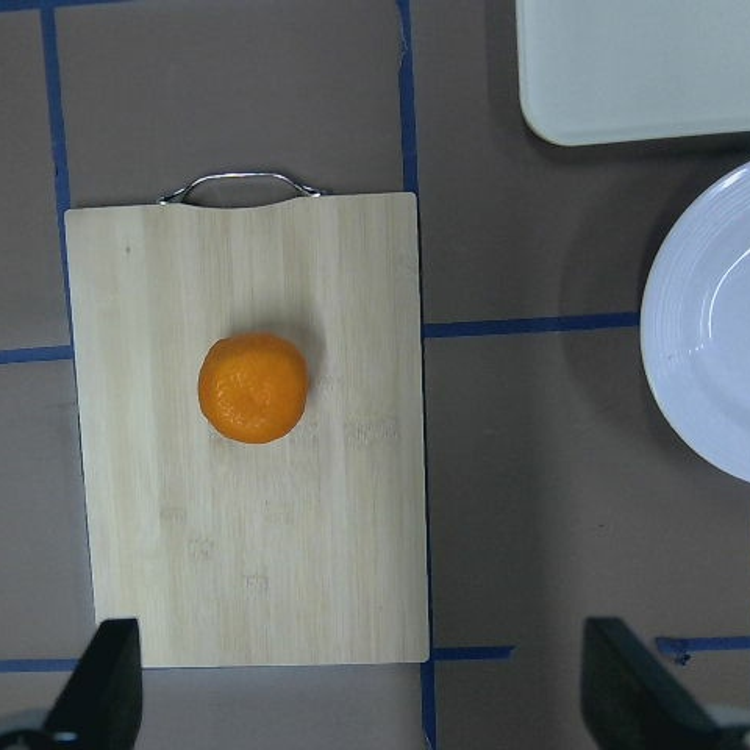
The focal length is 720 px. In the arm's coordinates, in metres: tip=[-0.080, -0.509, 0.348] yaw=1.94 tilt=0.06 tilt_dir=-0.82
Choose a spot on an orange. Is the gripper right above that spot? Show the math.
Orange: pixel (255, 374)
Where the gripper would land: (344, 397)
Offset right in the picture ≈ -0.054 m
Offset up in the picture ≈ 0.024 m
Picture right, in the arm's axes = (cos(yaw), sin(yaw)) = (cos(1.94), sin(1.94)) = (-0.361, 0.933)
Picture up, in the arm's axes = (-sin(yaw), cos(yaw)) = (-0.933, -0.361)
Move = offset right * picture right + offset up * picture up = -0.054 * (-0.361, 0.933) + 0.024 * (-0.933, -0.361) = (-0.003, -0.059) m
New position = tip + move = (-0.080, -0.509) + (-0.003, -0.059) = (-0.083, -0.568) m
Distance to move = sqrt((-0.003)^2 + (-0.059)^2) = 0.059 m
Lined up (within 0.02 m)? 0.059 >= 0.02, so no
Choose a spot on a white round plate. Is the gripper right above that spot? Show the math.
White round plate: pixel (717, 324)
Where the gripper would land: (344, 397)
Offset right in the picture ≈ 0.252 m
Offset up in the picture ≈ 0.049 m
Picture right, in the arm's axes = (cos(yaw), sin(yaw)) = (cos(1.94), sin(1.94)) = (-0.361, 0.933)
Picture up, in the arm's axes = (-sin(yaw), cos(yaw)) = (-0.933, -0.361)
Move = offset right * picture right + offset up * picture up = 0.252 * (-0.361, 0.933) + 0.049 * (-0.933, -0.361) = (-0.137, 0.217) m
New position = tip + move = (-0.080, -0.509) + (-0.137, 0.217) = (-0.217, -0.292) m
Distance to move = sqrt((-0.137)^2 + 0.217^2) = 0.257 m
Lined up (within 0.02 m)? 0.257 >= 0.02, so no
